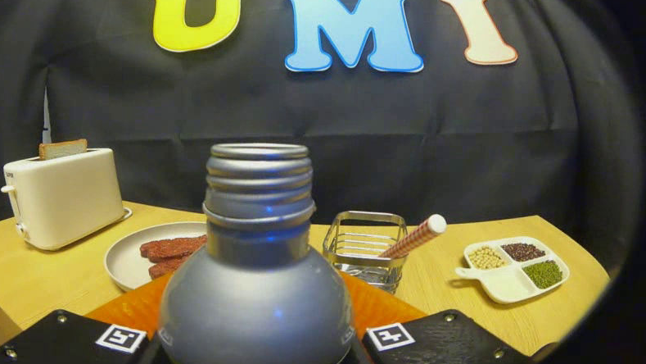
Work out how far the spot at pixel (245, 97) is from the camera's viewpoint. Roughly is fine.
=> 56 cm
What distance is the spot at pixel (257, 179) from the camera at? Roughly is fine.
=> 7 cm
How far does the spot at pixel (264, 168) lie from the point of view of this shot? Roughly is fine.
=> 7 cm
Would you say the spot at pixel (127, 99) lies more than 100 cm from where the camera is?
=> nope
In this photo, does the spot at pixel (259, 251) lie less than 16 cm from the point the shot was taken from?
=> yep
